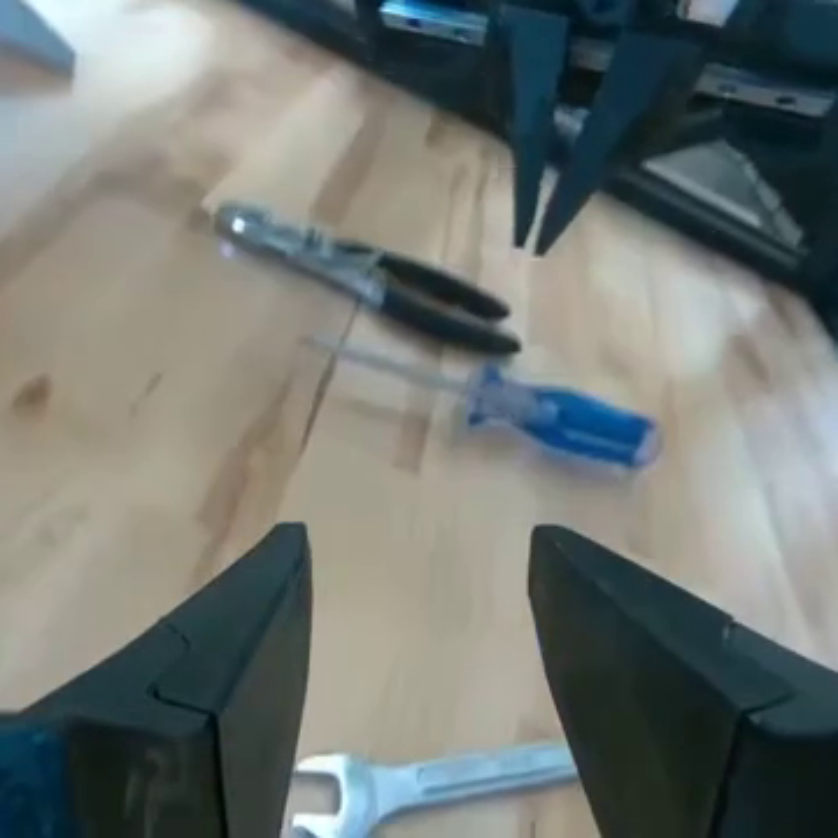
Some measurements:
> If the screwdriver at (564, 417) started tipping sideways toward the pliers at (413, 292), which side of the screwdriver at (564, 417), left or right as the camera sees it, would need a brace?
Left
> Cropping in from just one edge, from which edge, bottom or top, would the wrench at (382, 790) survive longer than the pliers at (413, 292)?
Top
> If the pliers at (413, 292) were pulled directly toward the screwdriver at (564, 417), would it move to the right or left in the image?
Right
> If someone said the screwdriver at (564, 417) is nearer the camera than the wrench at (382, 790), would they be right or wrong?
Wrong
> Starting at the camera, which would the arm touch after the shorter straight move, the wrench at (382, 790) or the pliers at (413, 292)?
The wrench
